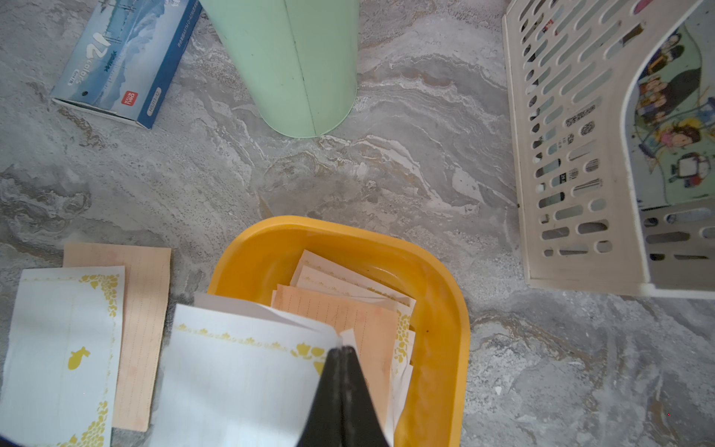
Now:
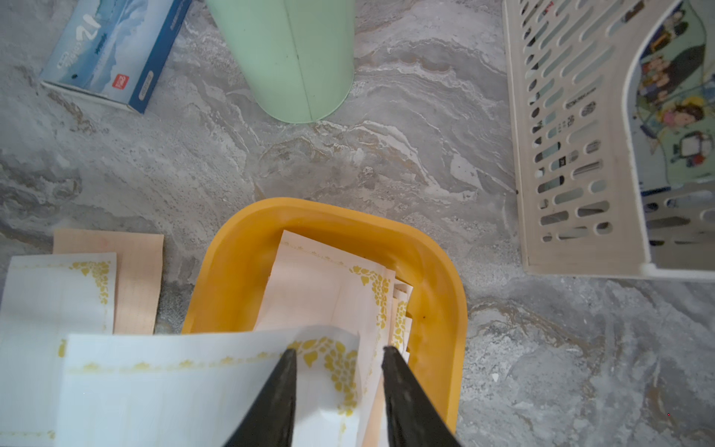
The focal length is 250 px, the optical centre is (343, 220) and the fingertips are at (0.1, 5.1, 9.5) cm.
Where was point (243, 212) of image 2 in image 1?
[251, 230]
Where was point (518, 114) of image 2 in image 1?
[519, 128]
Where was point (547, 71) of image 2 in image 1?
[547, 89]
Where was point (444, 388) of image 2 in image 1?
[448, 401]
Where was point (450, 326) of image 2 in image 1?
[452, 339]
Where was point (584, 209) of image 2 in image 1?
[585, 226]
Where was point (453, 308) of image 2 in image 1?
[455, 322]
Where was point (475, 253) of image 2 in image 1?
[477, 266]
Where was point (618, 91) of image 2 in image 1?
[616, 113]
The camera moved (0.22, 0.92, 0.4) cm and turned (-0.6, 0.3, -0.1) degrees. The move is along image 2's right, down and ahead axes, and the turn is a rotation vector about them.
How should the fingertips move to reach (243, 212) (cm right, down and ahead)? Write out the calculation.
Same point in image 1: (251, 230)
Lens distortion: small, but non-square pixels can throw off triangulation
Depth by eye: about 16.6 cm
Right of the camera = (x - centre x) * depth / focal length = (243 - 343) * 16.6 / 250 = -6.6 cm
Down from the camera = (y - centre y) * depth / focal length = (212 - 220) * 16.6 / 250 = -0.5 cm
Offset = (right, down, depth) - fingertips = (-6.6, -0.5, 16.6) - (0.1, 5.1, 9.5) = (-6.7, -5.6, 7.1) cm
Between the fingers? no
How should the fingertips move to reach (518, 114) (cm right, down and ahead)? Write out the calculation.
Same point in image 1: (519, 128)
Lens distortion: small
Corrected for the turn = (519, 128) rotated by (0.6, -0.3, 0.1) degrees = (518, 126)
Shift in y = 126 - 114 = 12 px
Pixels from centre = 126 - 220 = -94 px
Depth = (focal length * move down - pixels from centre * move ahead) / shift = (250 * 0.92 - (-94) * 0.4) / 12 = (230 - (-37.6)) / 12 = 267.6 / 12 = 22.3 cm
Right of the camera: about 15.7 cm
Down from the camera: about -8.9 cm
Offset = (right, down, depth) - fingertips = (15.7, -8.9, 22.3) - (0.1, 5.1, 9.5) = (15.6, -14.0, 12.8) cm
Between the fingers? no
